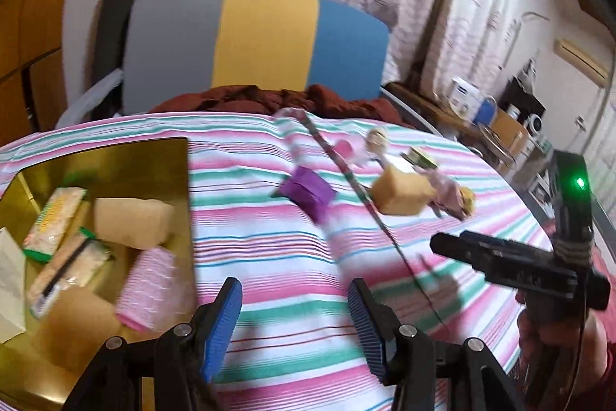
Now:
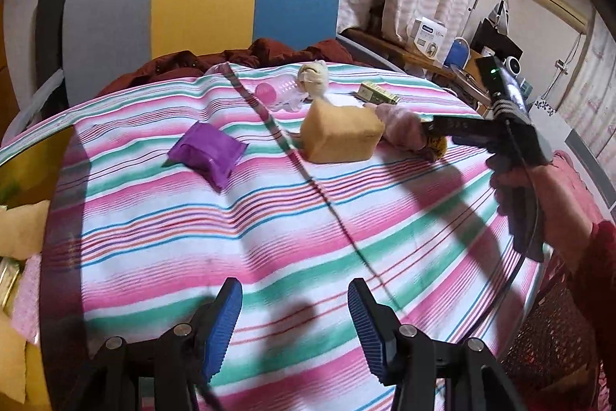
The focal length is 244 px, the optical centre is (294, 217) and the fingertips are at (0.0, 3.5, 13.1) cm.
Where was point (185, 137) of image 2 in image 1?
[294, 177]
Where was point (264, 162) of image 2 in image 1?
[350, 208]
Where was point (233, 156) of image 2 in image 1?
[328, 199]
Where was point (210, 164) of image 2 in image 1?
[315, 203]
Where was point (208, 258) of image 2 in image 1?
[320, 274]
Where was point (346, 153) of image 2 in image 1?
[406, 209]
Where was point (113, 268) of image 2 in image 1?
[237, 272]
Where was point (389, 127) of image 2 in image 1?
[435, 190]
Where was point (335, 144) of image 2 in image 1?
[401, 202]
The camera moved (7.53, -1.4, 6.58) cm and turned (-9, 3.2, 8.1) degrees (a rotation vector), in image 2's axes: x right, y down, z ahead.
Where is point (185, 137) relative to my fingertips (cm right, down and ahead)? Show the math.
Match in image 1: (294, 177)
Lens distortion: too large to triangulate
Estimated depth ≈ 19.8 cm
Right of the camera ≈ -9.9 cm
Down from the camera ≈ -7.3 cm
Offset = (right, down, depth) − fingertips = (-9.9, -7.3, 19.8) − (0.0, 3.5, 13.1) = (-9.9, -10.8, 6.7) cm
If I closed now, would that point be between the fingertips? no
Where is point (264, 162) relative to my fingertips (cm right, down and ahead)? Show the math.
Match in image 1: (350, 208)
Lens distortion: small
Without the rotation = (350, 208) rotated by (9, -3.2, -8.1) degrees = (332, 163)
Shift in x = 332 − 264 = 68 px
Pixels from centre = 332 − 294 = 38 px
Depth = (focal length × move right − pixels from centre × move ahead) ÷ shift = (244 × 7.53 − 38 × 6.58) ÷ 68 = (1837.32 − 250.04) ÷ 68 = 1587.28 ÷ 68 = 23.3 cm
Right of the camera ≈ -3.0 cm
Down from the camera ≈ -5.4 cm
Offset = (right, down, depth) − fingertips = (-3.0, -5.4, 23.3) − (0.0, 3.5, 13.1) = (-3.0, -8.9, 10.2) cm
If I closed now, would that point be between the fingertips? no
